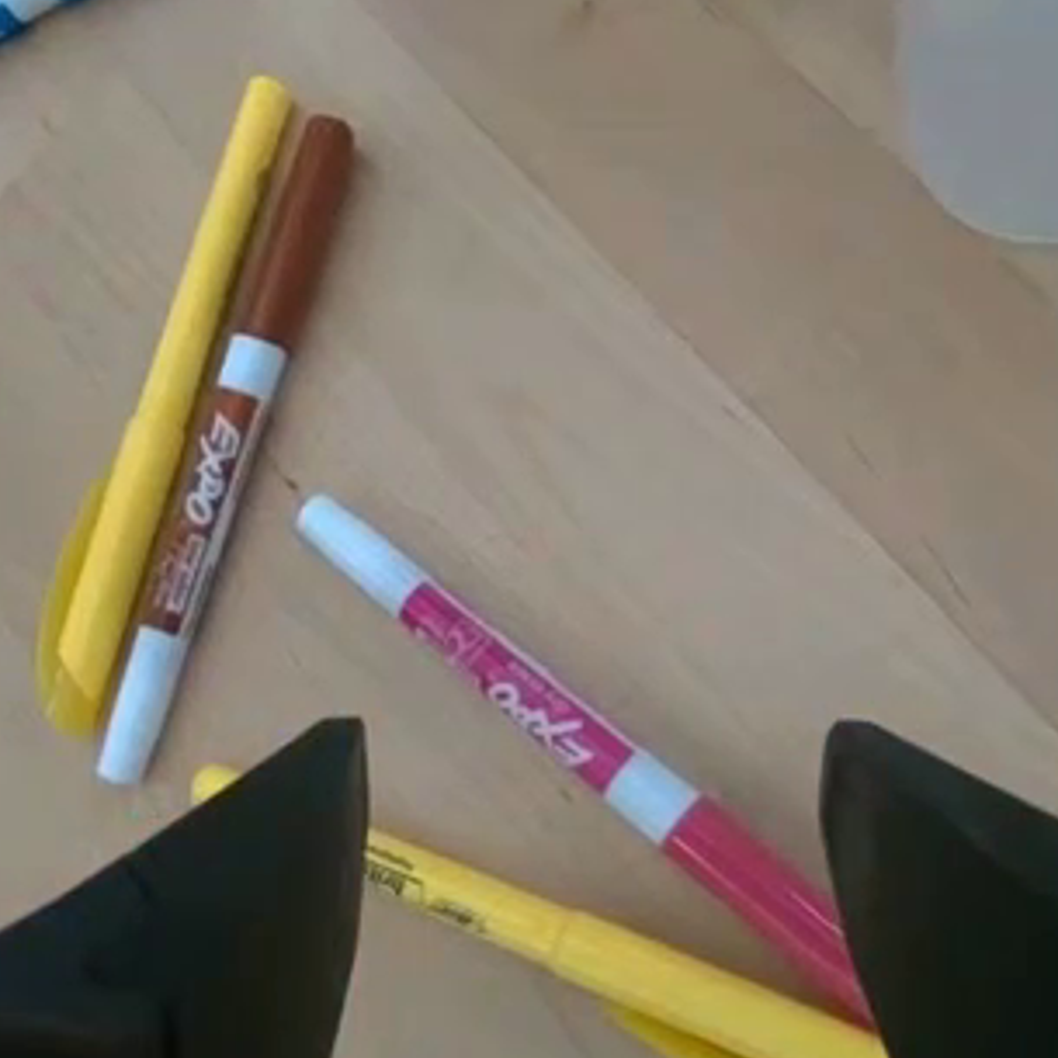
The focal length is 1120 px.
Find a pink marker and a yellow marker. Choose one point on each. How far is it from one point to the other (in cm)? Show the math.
Pink marker: at (681, 816), depth ≈ 18.2 cm
Yellow marker: at (109, 539), depth ≈ 21.9 cm
Gap in the image plane ≈ 11.6 cm
Depth gap = 21.9 - 18.2 = 3.7 cm
Straight-line distance = √(gap in the image plane² + depth gap²) = √(11.6² + 3.7²) = 12.2 cm
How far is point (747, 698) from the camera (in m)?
0.190
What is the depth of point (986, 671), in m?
0.180
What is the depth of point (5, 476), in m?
0.240
